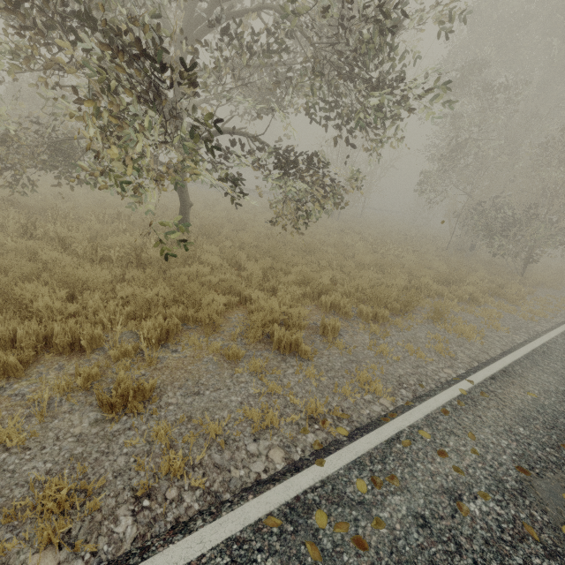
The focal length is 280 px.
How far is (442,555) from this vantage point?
2.38 meters

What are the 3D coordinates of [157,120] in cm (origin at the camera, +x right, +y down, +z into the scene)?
(-186, -241, 421)

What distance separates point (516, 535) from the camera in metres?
2.64

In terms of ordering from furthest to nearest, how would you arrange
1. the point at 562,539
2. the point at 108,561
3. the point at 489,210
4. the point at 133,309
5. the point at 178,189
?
the point at 489,210 > the point at 178,189 > the point at 133,309 > the point at 562,539 > the point at 108,561

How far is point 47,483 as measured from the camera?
2.51m

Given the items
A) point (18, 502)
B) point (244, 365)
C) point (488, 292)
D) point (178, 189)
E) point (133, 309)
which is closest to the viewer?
point (18, 502)

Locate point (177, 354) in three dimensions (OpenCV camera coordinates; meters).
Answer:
(-1.65, 1.14, 4.46)

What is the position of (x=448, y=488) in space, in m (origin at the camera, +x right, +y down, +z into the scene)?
(1.74, 2.17, 2.97)

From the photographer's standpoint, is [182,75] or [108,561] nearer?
[108,561]

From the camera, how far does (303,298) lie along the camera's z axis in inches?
298

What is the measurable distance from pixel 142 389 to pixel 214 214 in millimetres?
13194

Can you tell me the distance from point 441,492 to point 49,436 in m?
4.08

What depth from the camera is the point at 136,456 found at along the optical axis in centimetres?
287

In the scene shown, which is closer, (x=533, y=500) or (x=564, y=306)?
(x=533, y=500)

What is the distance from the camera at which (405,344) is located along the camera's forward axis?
6.19 m

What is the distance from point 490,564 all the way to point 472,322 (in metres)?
7.08

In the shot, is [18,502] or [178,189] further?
[178,189]

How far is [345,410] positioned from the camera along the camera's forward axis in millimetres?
3994

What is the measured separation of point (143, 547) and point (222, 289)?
16.0 ft

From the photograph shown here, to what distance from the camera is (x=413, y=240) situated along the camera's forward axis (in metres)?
19.4

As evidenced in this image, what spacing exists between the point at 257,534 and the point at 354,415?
204cm

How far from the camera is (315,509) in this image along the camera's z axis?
2.57 meters

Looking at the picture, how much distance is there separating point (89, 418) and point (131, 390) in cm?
58
